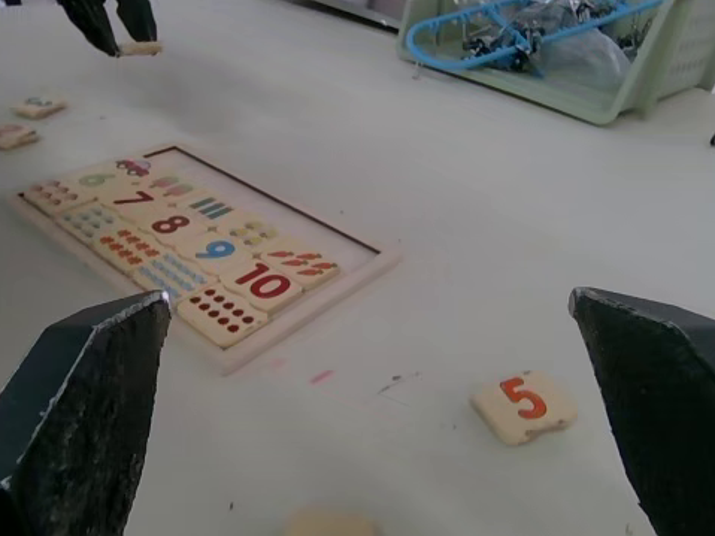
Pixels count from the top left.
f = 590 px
Could you tell me how far apart the spot at pixel (x=218, y=430) and the spot at pixel (x=433, y=227) really are? I need it in inches. Just the number.
7.4

Does the spot at pixel (x=58, y=365) or the spot at pixel (x=93, y=88) sit farther from the camera?
spot at pixel (x=93, y=88)

distance the spot at pixel (x=454, y=263) and the spot at pixel (x=138, y=317)
I need it in inches. Just the number.
10.0

What's the camera's distance to the spot at pixel (x=255, y=114)? I need it in inches. Just the number.
18.6

The spot at pixel (x=218, y=430) or the spot at pixel (x=138, y=317), which one's closer?
spot at pixel (x=138, y=317)

From where this photo was taken, how far away is the spot at pixel (x=454, y=263)? I need it in inches. Just the number.
12.8

